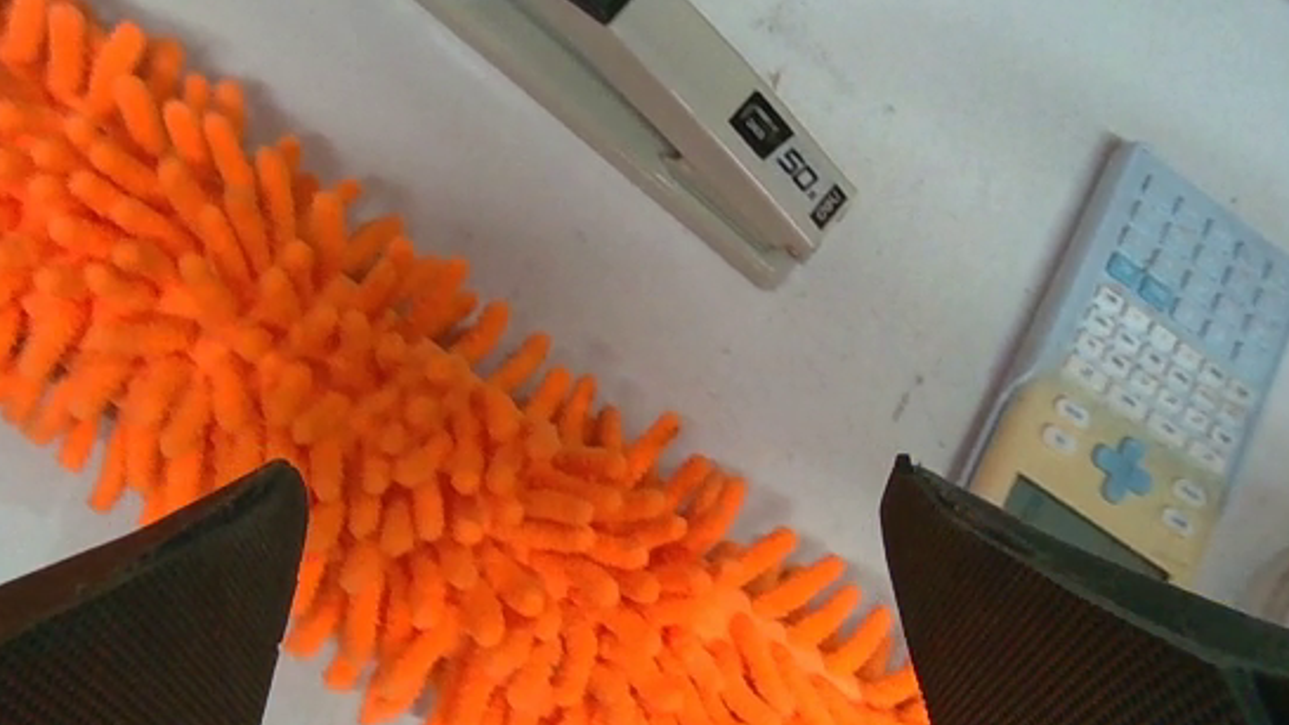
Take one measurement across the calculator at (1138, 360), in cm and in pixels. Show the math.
Physical span ~ 8.0 cm
Edge pixels: (1037, 313), (1258, 415)
Span in the image = sqrt((1258 - 1037)**2 + (415 - 313)**2) = 243 px
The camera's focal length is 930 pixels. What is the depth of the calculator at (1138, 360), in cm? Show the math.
Depth = focal length * physical span / span in the image = 930 * 8.0 / 243 = 30.6 cm
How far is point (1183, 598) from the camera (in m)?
0.090
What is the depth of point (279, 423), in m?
0.204
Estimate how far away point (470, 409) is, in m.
0.223
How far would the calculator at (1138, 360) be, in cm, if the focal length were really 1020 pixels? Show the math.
Depth = focal length * physical span / span in the image = 1020 * 8.0 / 243 = 33.6 cm
